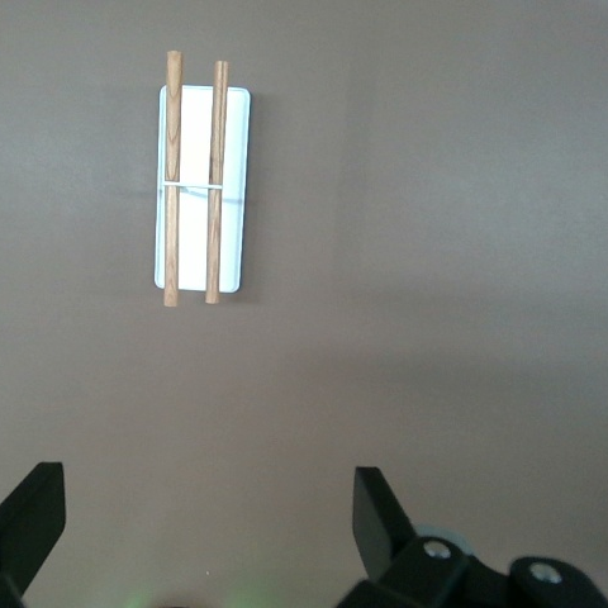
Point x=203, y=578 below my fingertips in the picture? Yes.
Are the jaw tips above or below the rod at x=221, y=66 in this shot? The jaw tips appear below the rod at x=221, y=66 in the shot.
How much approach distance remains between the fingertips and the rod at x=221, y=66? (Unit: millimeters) The rod at x=221, y=66: 338 millimetres.
